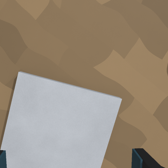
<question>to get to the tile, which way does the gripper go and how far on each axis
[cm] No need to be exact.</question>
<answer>1 to the left / 1 up / 4 forward</answer>
